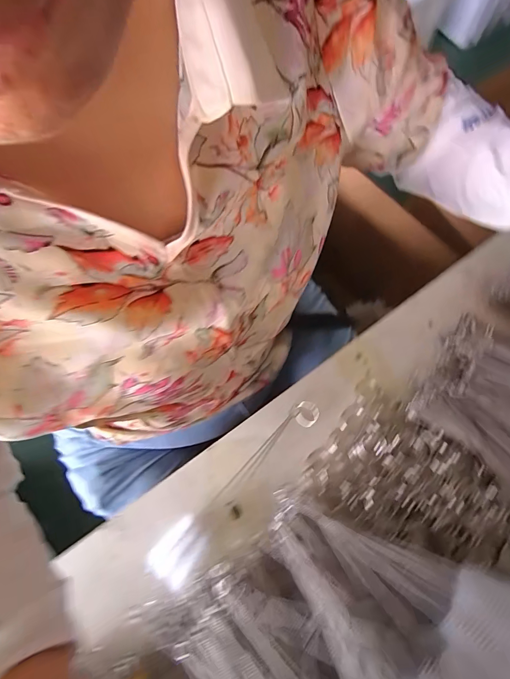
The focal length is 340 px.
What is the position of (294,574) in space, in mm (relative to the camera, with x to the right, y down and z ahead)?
(33, 199, 271)

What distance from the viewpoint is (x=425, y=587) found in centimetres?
23.4

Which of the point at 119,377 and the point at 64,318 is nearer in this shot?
the point at 64,318

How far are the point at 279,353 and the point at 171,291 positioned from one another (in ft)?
0.709

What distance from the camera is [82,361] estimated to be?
194 millimetres

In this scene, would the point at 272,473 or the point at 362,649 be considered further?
the point at 272,473

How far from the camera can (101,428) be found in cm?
37.3

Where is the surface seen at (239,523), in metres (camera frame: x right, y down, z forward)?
(-0.015, 0.183, 0.324)

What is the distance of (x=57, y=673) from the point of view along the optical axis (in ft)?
0.596

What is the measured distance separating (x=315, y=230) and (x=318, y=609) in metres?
0.301

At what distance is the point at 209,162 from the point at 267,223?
54mm

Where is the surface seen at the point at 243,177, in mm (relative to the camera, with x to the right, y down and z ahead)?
(-6, -91, 202)

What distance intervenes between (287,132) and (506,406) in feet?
0.931

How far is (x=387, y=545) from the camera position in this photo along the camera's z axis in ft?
0.861

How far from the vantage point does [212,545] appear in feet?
1.027

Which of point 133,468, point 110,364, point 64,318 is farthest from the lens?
point 133,468

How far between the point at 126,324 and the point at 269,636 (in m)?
0.258

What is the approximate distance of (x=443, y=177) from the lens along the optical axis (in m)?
0.341

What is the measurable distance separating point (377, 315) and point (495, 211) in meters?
0.694

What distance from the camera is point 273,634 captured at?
247mm

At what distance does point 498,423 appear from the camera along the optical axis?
0.952 feet

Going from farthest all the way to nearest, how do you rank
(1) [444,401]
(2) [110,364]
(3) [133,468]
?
(3) [133,468]
(1) [444,401]
(2) [110,364]

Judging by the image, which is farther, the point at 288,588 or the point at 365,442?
the point at 365,442
